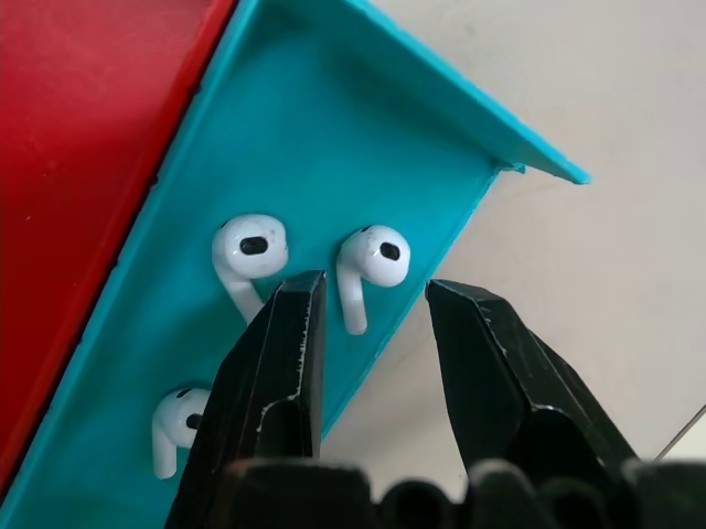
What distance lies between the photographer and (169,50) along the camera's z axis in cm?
8.1

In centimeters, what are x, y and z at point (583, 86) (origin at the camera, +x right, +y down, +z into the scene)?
(6.4, -4.8, 11.6)

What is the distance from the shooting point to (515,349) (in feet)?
0.229

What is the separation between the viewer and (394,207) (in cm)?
11.5

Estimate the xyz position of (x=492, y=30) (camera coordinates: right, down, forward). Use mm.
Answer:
(36, -58, 107)

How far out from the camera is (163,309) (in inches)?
3.98

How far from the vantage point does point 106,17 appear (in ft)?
0.257

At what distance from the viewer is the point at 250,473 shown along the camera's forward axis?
5.2 cm

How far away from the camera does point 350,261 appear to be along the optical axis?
10.9 centimetres

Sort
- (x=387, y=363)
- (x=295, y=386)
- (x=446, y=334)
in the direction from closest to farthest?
1. (x=295, y=386)
2. (x=446, y=334)
3. (x=387, y=363)

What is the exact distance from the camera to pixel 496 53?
0.109 metres

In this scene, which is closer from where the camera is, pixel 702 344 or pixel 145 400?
pixel 145 400

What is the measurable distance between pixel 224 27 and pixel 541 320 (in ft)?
0.395

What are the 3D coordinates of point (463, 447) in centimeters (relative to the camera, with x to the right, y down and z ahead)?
(2.2, 3.4, 8.1)

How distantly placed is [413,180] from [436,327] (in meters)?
0.038

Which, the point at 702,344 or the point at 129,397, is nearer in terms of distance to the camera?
the point at 129,397

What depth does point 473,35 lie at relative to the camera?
0.351 ft

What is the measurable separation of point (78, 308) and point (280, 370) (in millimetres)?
54

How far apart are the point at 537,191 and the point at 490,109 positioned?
0.057 m

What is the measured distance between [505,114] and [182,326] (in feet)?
0.279

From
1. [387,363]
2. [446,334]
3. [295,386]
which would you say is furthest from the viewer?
[387,363]

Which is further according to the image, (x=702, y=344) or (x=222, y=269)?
(x=702, y=344)

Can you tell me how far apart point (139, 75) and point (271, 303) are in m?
0.050
